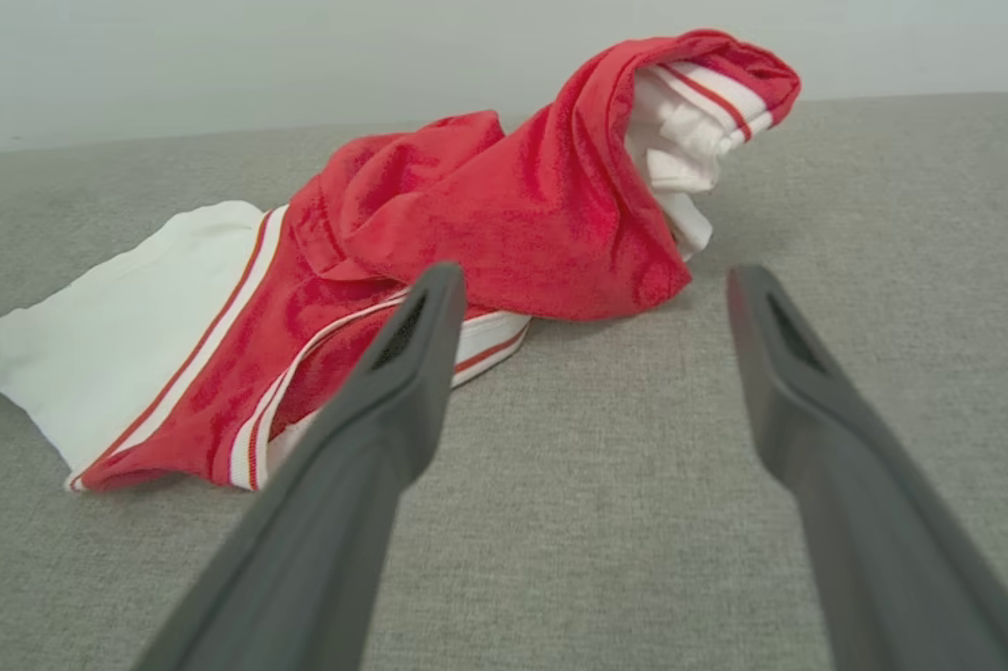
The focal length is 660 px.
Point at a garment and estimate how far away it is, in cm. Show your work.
Pixel: (171, 368)
Edges: (43, 431), (797, 85)
Size in the image = sqrt((797 - 43)**2 + (431 - 85)**2) = 830 px
Actual size ~ 32.5 cm
Distance = focal length * actual size / size in the image = 660 * 32.5 / 830 = 25.8 cm
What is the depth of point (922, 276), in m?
0.29
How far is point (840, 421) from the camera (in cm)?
7.8
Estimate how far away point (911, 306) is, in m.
0.28
